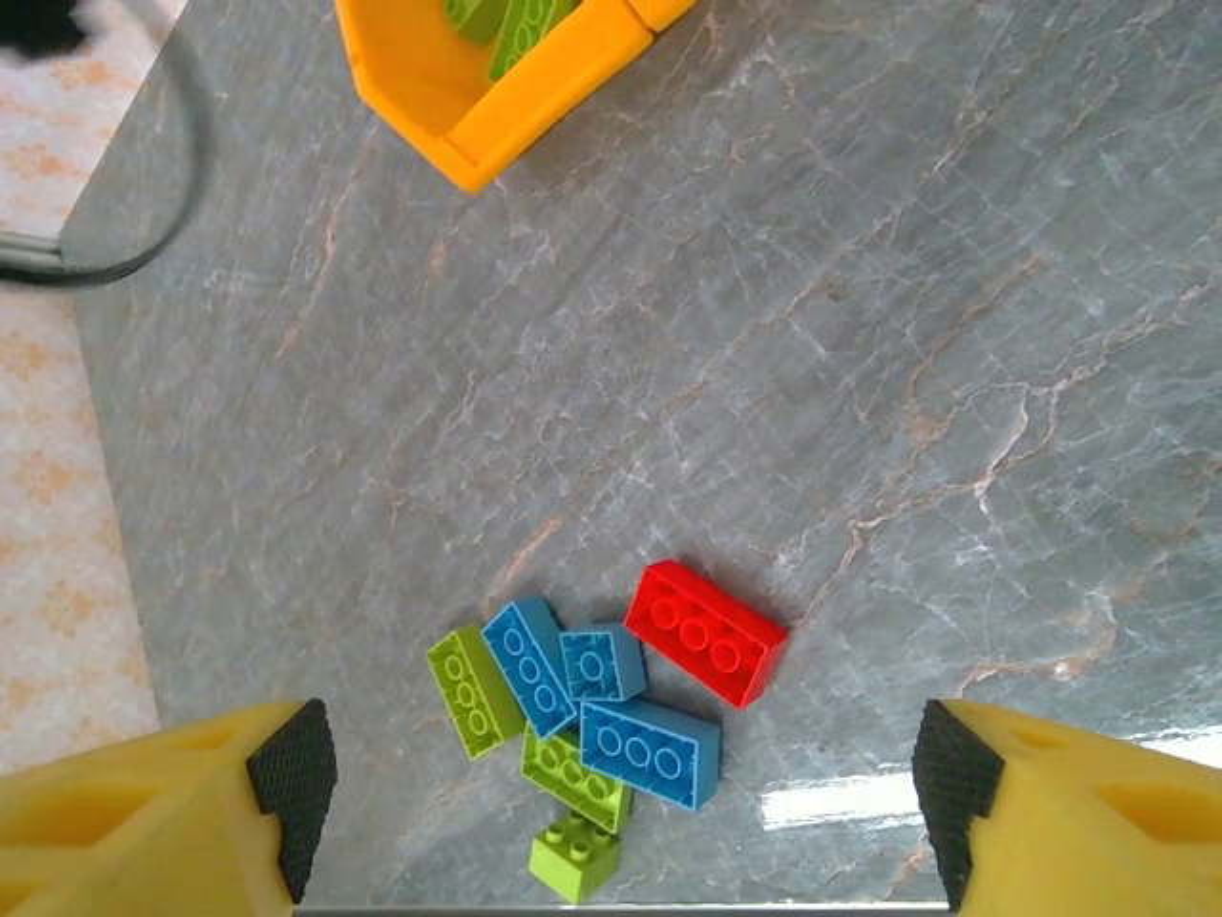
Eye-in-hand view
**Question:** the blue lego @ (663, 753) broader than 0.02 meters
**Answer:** Yes

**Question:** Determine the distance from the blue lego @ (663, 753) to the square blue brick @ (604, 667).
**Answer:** distance from the blue lego @ (663, 753) to the square blue brick @ (604, 667) is roughly 0.05 meters

